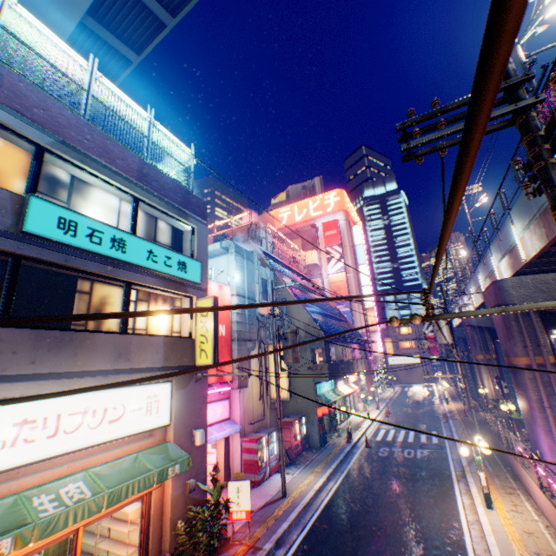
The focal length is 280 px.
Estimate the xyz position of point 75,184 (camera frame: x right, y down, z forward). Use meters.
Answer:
(-5.95, -2.74, 8.16)

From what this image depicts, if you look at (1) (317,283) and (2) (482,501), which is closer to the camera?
(2) (482,501)

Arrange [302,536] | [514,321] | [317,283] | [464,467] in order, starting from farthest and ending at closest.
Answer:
[317,283], [514,321], [464,467], [302,536]

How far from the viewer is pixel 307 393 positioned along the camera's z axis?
2009 centimetres

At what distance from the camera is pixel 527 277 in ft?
48.4

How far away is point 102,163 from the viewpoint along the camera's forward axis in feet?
27.5

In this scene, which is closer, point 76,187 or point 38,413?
point 38,413

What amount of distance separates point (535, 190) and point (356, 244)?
41.8m

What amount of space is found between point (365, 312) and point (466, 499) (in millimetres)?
32464

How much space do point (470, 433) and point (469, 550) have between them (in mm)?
13543

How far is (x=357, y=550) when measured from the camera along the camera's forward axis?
29.1ft

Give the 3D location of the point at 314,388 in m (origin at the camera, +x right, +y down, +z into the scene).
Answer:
(2.65, 7.95, 19.95)

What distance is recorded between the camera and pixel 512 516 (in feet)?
31.8

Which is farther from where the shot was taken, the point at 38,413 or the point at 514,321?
the point at 514,321

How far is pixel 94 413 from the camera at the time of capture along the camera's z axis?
698 cm

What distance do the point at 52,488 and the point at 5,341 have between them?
10.7 ft

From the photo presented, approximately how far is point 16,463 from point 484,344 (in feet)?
107

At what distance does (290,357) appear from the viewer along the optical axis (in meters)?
13.3

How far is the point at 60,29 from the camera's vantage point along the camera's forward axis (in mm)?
14500

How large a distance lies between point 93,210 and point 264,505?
1305 cm

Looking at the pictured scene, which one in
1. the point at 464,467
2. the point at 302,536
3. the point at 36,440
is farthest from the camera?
the point at 464,467

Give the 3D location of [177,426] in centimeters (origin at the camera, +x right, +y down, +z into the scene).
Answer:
(-324, 481, 898)

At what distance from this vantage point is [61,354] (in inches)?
256
